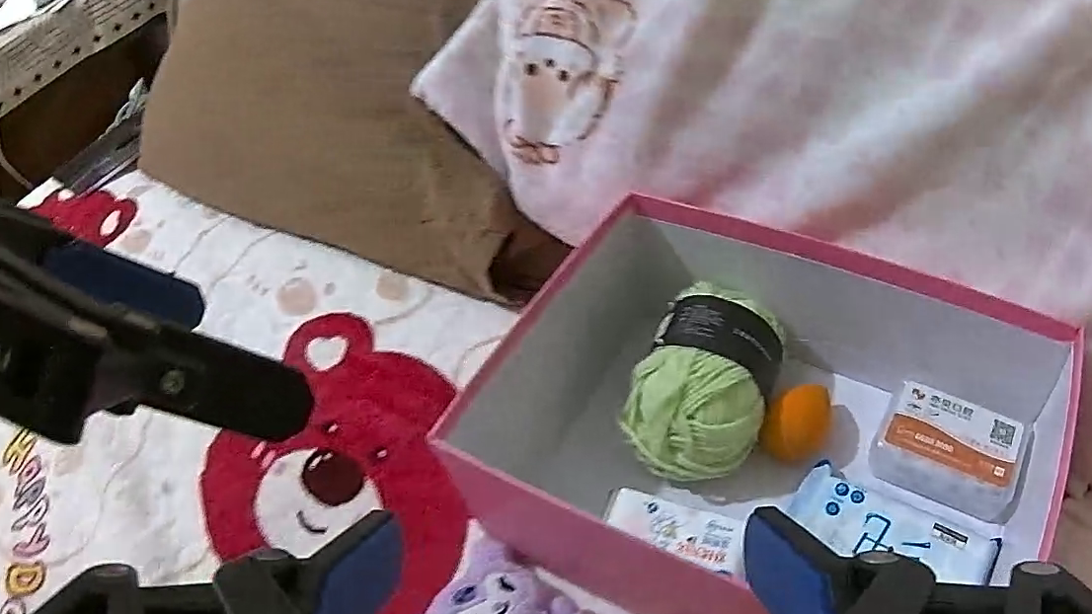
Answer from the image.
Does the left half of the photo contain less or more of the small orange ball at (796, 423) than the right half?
Less
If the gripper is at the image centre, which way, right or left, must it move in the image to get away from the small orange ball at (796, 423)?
Left
